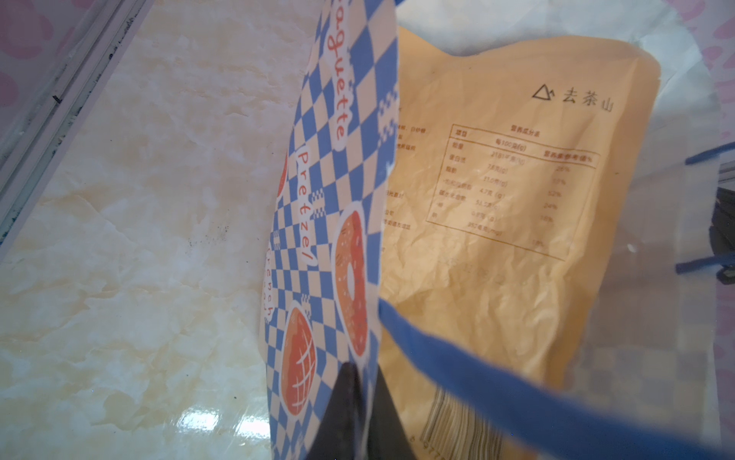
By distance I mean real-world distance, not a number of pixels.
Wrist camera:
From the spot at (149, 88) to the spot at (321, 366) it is 36 cm.
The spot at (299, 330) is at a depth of 14 cm.
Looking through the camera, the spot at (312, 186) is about 12 cm away.
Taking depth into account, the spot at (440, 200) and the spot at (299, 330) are 10 cm apart.
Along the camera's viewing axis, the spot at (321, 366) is 11 cm out.
